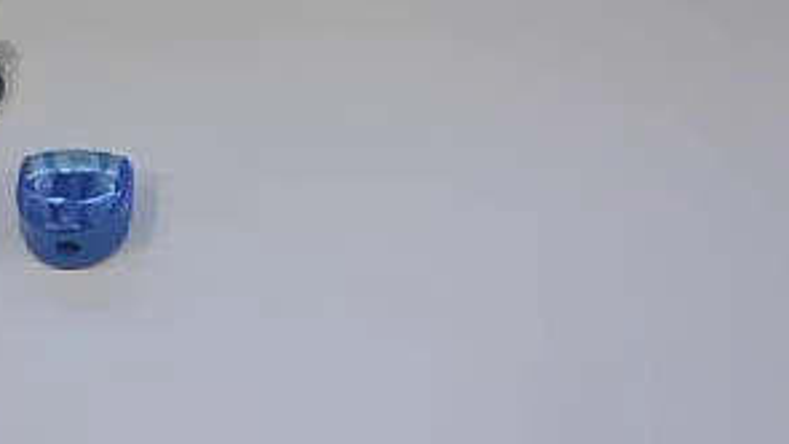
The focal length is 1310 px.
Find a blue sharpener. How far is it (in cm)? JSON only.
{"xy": [73, 191], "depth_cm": 42.6}
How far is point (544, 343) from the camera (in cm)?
40.4
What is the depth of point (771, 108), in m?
0.467
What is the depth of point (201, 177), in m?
0.448
